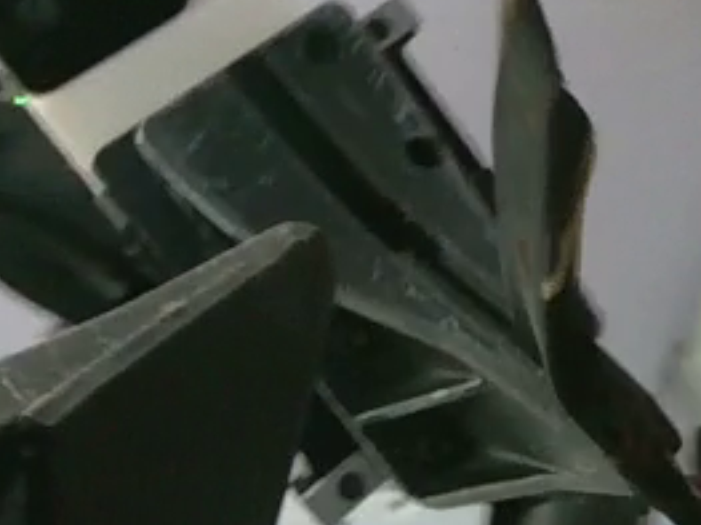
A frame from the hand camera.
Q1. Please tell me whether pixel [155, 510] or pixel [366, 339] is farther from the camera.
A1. pixel [366, 339]

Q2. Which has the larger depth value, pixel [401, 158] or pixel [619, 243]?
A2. pixel [619, 243]

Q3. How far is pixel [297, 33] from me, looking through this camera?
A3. 25.5 centimeters

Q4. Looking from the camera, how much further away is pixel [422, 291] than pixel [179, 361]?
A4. 11.1 centimeters

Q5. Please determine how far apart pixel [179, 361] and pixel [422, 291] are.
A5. 11.5 centimeters

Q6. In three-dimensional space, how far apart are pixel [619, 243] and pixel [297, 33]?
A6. 59.5 centimeters

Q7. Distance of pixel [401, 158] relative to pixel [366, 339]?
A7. 3.8 centimeters

